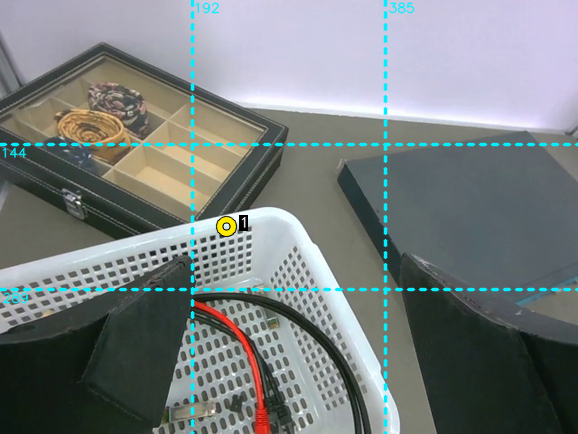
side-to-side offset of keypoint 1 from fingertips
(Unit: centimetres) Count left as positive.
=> 7.3
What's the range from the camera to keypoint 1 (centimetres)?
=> 36.8
